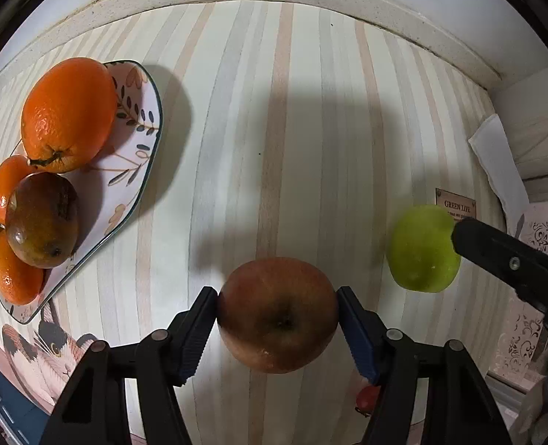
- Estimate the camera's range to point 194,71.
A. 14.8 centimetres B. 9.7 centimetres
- A
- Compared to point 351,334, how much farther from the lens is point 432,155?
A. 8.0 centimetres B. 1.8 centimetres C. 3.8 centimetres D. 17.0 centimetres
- A
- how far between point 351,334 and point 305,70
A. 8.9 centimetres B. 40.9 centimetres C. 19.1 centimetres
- C
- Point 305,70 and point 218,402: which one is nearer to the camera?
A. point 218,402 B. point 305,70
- A
